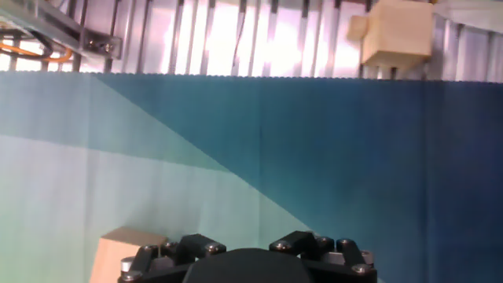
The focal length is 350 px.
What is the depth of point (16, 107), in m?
0.420
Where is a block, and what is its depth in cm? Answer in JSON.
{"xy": [397, 39], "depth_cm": 39.8}
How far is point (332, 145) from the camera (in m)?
0.426
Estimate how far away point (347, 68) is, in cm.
43.0
